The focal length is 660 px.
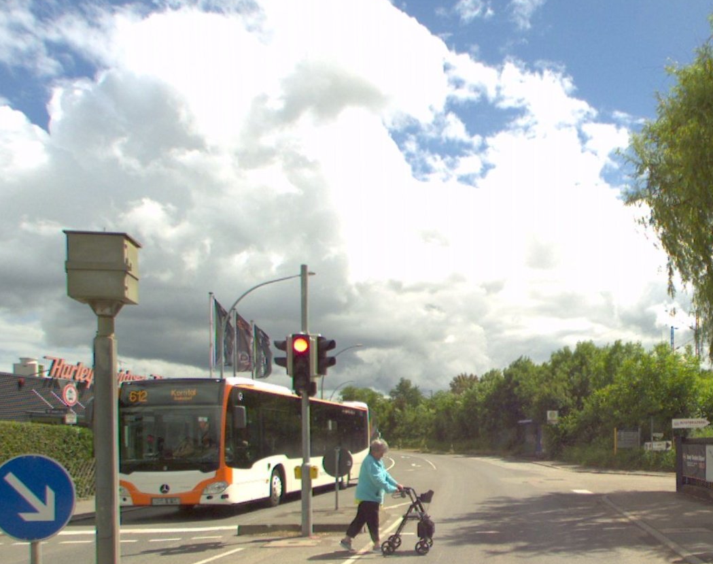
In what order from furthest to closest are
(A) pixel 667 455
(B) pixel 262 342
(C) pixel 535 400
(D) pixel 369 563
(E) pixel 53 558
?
(C) pixel 535 400, (B) pixel 262 342, (A) pixel 667 455, (E) pixel 53 558, (D) pixel 369 563

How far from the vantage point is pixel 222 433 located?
14350 millimetres

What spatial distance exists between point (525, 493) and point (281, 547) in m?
9.27

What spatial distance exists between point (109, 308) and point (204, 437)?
12.8 metres

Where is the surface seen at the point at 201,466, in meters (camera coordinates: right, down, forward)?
(-3.07, 3.75, 14.23)

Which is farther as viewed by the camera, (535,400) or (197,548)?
(535,400)

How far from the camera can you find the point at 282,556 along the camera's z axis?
868cm

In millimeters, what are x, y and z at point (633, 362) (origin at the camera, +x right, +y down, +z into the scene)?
(15158, 4017, 34161)

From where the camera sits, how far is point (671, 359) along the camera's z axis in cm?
3222

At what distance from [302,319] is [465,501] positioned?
7.03m

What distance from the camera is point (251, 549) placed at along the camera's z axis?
936cm

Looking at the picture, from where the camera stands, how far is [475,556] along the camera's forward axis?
7.88 metres

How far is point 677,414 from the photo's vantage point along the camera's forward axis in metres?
32.1

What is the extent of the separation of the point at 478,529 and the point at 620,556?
3315 millimetres

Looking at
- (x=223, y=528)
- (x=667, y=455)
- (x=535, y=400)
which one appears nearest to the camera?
(x=223, y=528)

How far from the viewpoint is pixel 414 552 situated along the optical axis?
8432 millimetres

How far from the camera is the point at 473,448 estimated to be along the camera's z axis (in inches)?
2813

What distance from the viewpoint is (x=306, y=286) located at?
11254mm

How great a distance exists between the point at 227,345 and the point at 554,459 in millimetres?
22577

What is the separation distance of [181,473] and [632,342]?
104 feet

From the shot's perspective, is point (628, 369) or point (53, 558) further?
point (628, 369)

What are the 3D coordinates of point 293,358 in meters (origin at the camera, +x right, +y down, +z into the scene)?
(-0.89, 1.20, 10.91)
